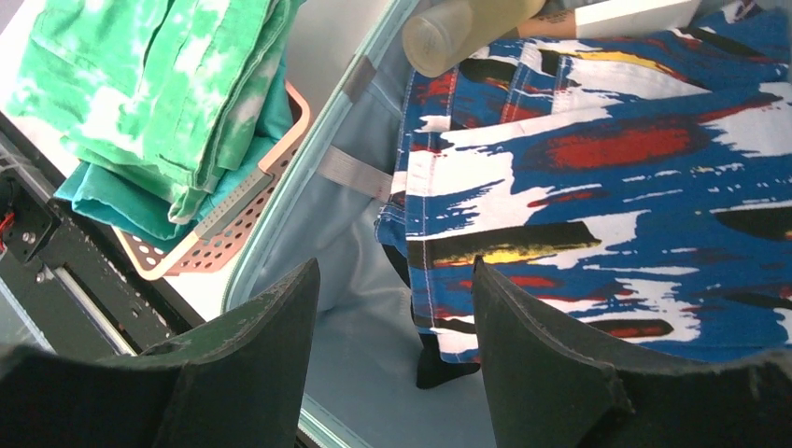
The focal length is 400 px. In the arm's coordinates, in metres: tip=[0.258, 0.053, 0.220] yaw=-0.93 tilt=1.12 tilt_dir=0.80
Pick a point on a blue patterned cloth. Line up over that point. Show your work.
Blue patterned cloth: at (595, 162)
Where the gripper would land: (458, 286)
Offset right in the image ≈ 0.095 m
Offset up in the image ≈ 0.082 m
Image right, in the arm's axes = (cos(yaw), sin(yaw)) = (cos(-0.93), sin(-0.93)) = (0.598, -0.802)
Image up, in the arm's axes = (-sin(yaw), cos(yaw)) = (0.802, 0.598)
Move = offset right · image right + offset up · image up = 0.095 · (0.598, -0.802) + 0.082 · (0.802, 0.598) = (0.123, -0.027) m
New position = tip + move = (0.258, 0.053) + (0.123, -0.027) = (0.381, 0.026) m
Distance to move = √(0.123² + (-0.027)²) = 0.126 m
Lined up already (within 0.02 m)? 0.126 ≥ 0.02, so no
